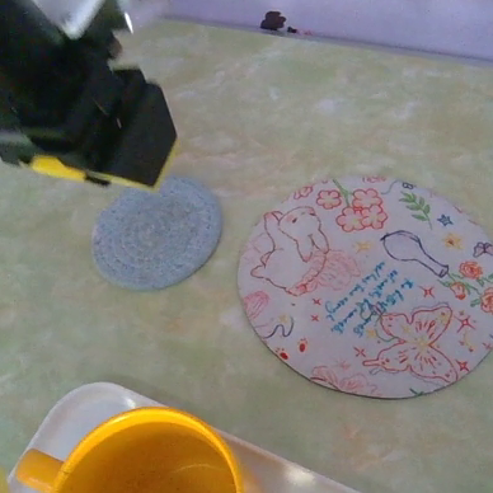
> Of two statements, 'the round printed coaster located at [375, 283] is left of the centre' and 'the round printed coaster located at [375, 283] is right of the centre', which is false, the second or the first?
the first
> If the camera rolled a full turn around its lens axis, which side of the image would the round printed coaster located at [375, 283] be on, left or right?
right
